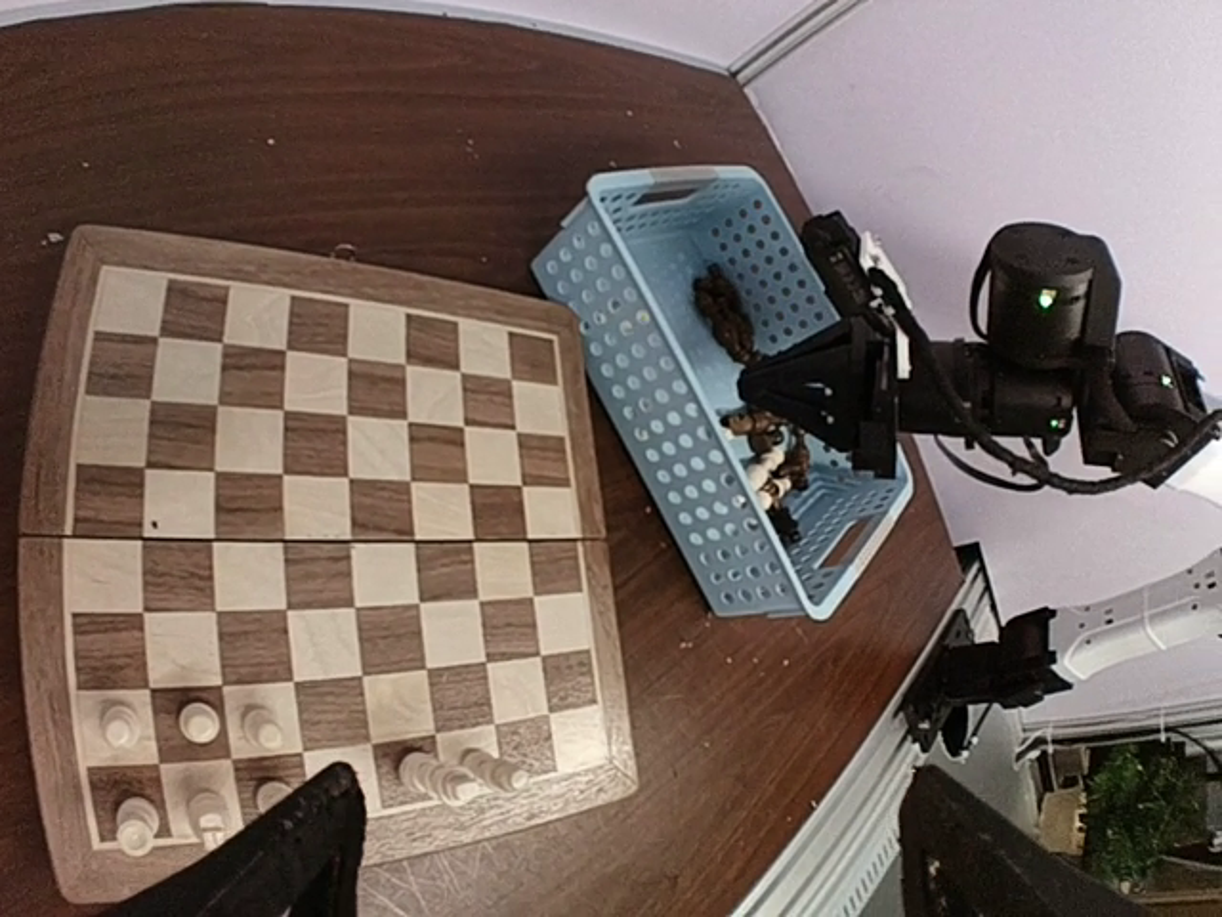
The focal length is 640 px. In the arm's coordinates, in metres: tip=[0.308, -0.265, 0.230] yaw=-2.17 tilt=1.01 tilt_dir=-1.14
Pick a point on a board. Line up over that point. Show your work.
Board: at (316, 511)
Going straight down, the gripper lands at: (339, 742)
Gap right in the picture: about -0.022 m
Gap up in the picture: about 0.096 m
Picture right, in the arm's axes = (cos(yaw), sin(yaw)) = (cos(-2.17), sin(-2.17)) = (-0.564, -0.826)
Picture up, in the arm's axes = (-sin(yaw), cos(yaw)) = (0.826, -0.564)
Move = gap right * picture right + gap up * picture up = -0.022 * (-0.564, -0.826) + 0.096 * (0.826, -0.564) = (0.092, -0.036) m
Target = tip + move = (0.308, -0.265) + (0.092, -0.036) = (0.400, -0.301) m
Distance to move = sqrt(0.092^2 + (-0.036)^2) = 0.099 m
Lined up already (within 0.02 m)? 0.099 >= 0.02, so no
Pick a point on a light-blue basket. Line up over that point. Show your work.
Light-blue basket: at (625, 258)
Going straight down, the gripper lands at: (339, 742)
Gap right in the picture: about 0.097 m
Gap up in the picture: about 0.253 m
Picture right, in the arm's axes = (cos(yaw), sin(yaw)) = (cos(-2.17), sin(-2.17)) = (-0.564, -0.826)
Picture up, in the arm's axes = (-sin(yaw), cos(yaw)) = (0.826, -0.564)
Move = gap right * picture right + gap up * picture up = 0.097 * (-0.564, -0.826) + 0.253 * (0.826, -0.564) = (0.154, -0.223) m
Target = tip + move = (0.308, -0.265) + (0.154, -0.223) = (0.462, -0.488) m
Distance to move = sqrt(0.154^2 + (-0.223)^2) = 0.271 m
Lined up already (within 0.02 m)? 0.271 >= 0.02, so no
